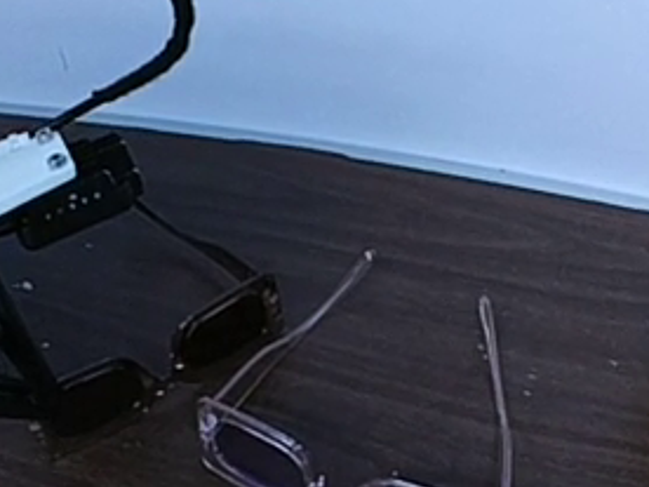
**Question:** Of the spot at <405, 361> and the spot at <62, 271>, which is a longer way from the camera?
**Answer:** The spot at <62, 271>.

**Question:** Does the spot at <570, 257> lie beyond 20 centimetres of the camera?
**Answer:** Yes.

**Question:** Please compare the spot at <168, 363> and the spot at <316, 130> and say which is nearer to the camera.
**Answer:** The spot at <168, 363>.

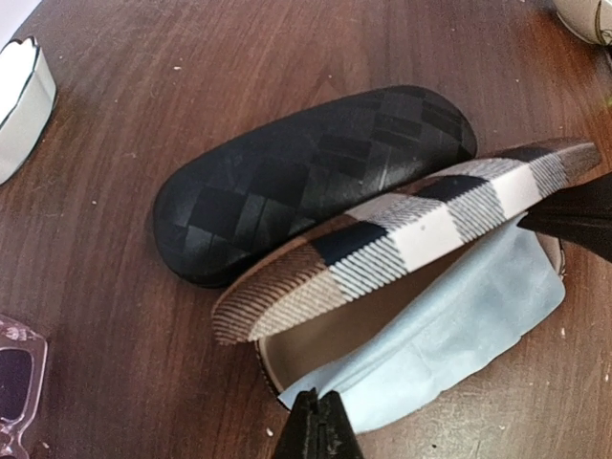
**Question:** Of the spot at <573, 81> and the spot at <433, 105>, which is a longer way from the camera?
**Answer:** The spot at <573, 81>.

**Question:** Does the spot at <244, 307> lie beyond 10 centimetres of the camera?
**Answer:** No.

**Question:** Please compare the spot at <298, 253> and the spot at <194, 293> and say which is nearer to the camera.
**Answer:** The spot at <298, 253>.

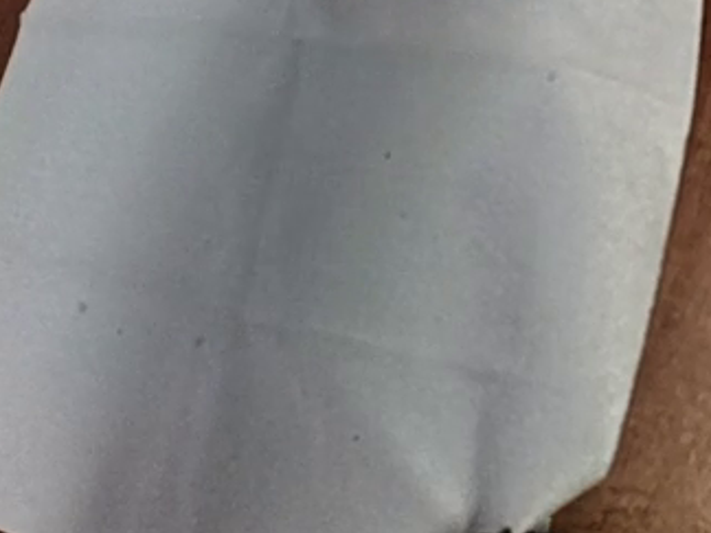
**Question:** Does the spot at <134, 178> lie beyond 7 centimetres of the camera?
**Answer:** Yes.

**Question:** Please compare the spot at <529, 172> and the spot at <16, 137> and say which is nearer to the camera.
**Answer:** The spot at <529, 172>.

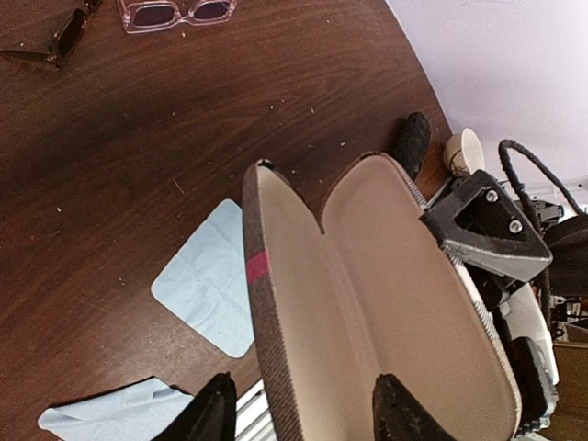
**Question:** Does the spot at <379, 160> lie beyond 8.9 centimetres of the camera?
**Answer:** Yes.

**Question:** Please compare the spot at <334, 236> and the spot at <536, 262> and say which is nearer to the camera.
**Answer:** The spot at <536, 262>.

